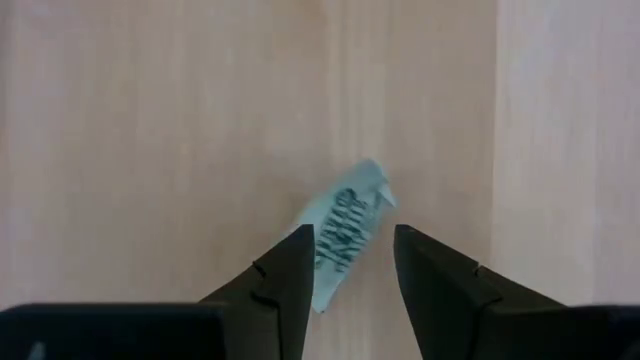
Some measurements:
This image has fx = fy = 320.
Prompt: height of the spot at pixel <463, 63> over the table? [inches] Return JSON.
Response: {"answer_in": 0.0}

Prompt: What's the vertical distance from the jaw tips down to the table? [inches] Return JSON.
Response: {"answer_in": 0.6}

